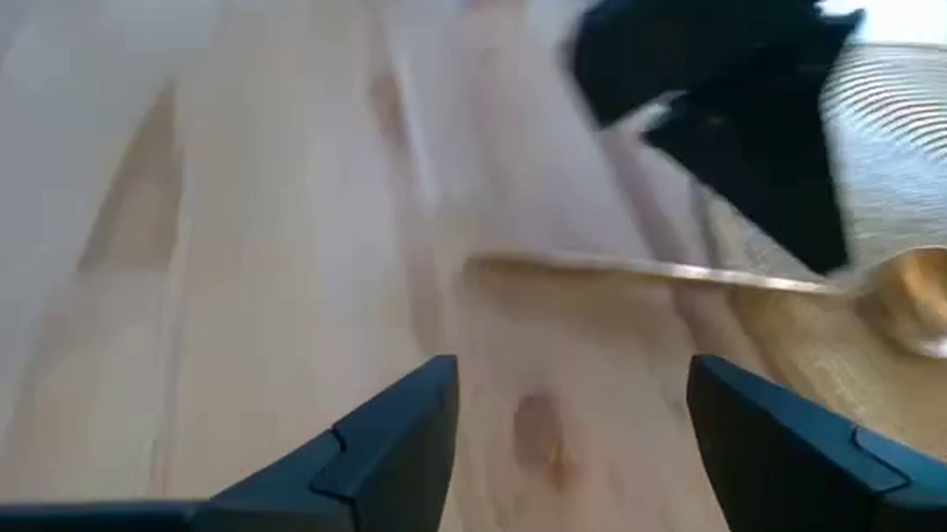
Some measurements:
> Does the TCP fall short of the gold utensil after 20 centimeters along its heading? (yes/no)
No.
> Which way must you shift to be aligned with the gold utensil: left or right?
right
